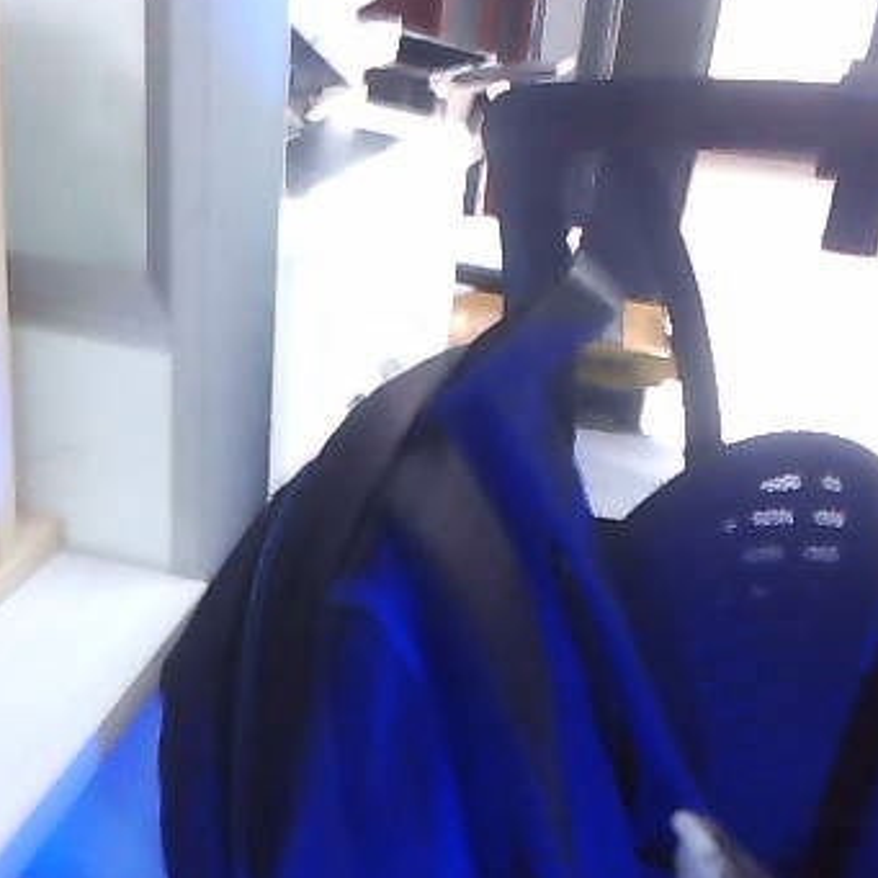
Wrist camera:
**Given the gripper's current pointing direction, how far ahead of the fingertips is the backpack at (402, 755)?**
around 20.9cm

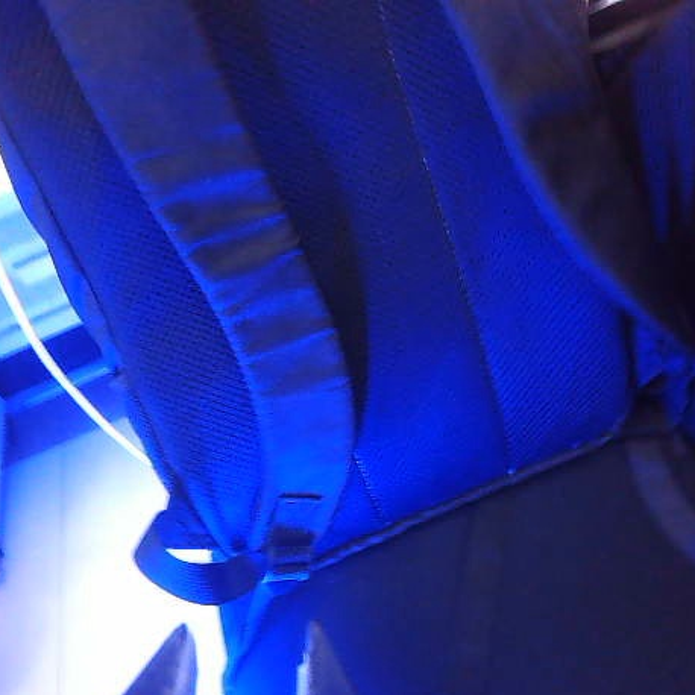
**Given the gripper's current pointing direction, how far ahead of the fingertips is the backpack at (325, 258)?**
around 28.8cm

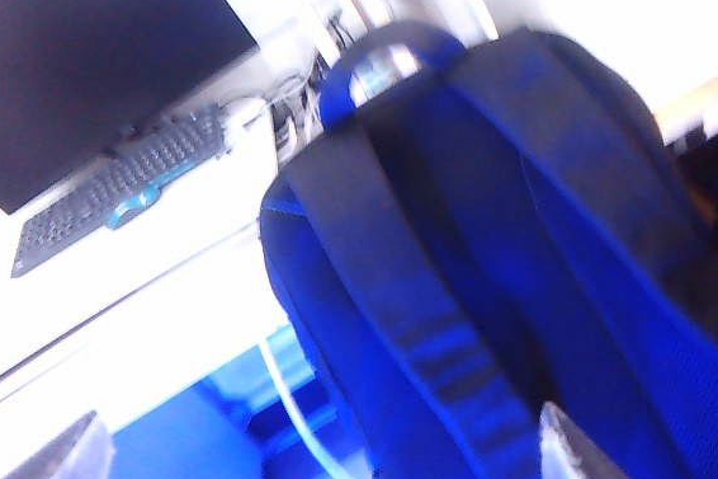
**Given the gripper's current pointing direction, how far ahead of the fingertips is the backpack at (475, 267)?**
around 26.0cm

